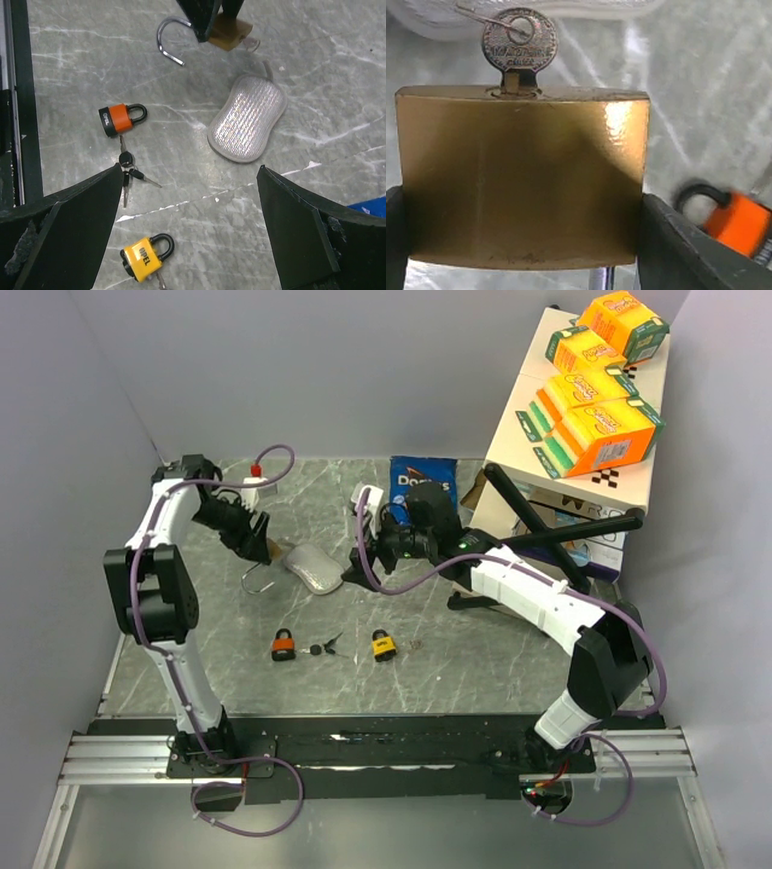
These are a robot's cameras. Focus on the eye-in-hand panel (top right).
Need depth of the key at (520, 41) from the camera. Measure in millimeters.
around 128 millimeters
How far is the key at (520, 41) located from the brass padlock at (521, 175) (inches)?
around 1.4 inches
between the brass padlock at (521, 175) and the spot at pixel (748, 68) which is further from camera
the spot at pixel (748, 68)
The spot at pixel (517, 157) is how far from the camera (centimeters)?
around 12.9 centimeters
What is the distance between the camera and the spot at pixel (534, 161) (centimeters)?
around 13.0 centimeters
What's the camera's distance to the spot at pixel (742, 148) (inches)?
around 12.2 inches
